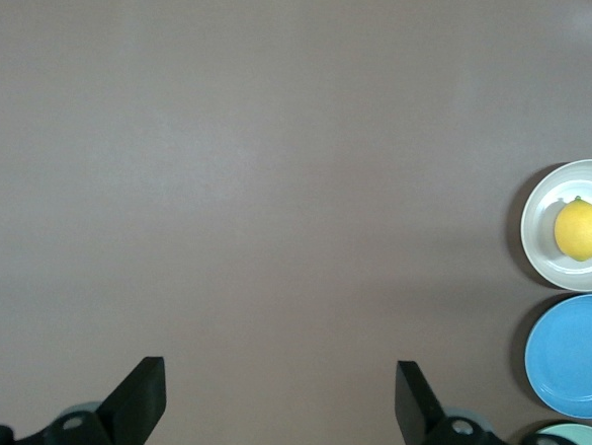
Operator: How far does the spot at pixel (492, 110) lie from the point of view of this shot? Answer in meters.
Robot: about 0.588 m
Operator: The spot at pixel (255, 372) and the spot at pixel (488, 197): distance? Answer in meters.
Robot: about 0.463 m
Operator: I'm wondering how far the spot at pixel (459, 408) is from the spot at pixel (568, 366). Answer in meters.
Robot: about 0.180 m
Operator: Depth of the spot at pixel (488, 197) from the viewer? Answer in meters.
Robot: about 0.596 m
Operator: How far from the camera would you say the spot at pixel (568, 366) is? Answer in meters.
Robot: about 0.596 m
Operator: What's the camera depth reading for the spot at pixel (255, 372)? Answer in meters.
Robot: about 0.638 m
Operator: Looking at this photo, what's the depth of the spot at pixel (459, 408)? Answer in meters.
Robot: about 0.620 m
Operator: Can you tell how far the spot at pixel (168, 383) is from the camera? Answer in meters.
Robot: about 0.648 m
